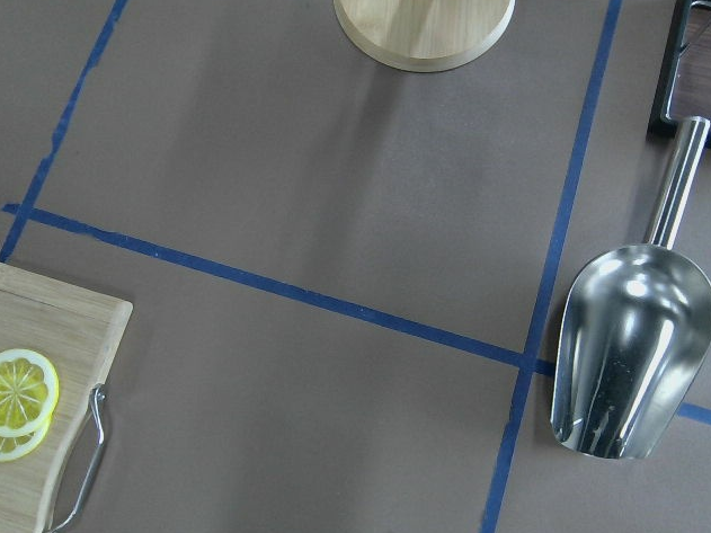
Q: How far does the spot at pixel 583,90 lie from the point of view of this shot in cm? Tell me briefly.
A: Looks like 41.4 centimetres.
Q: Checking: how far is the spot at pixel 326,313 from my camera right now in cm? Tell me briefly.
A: The camera is 38.3 centimetres from the spot at pixel 326,313.
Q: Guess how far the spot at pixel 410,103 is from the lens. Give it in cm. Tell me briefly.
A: Looks like 41.5 centimetres.
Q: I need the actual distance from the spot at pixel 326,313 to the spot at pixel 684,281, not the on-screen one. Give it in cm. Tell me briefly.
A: 24.1 centimetres or so.
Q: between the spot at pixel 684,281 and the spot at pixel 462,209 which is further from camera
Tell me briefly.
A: The spot at pixel 462,209 is further.
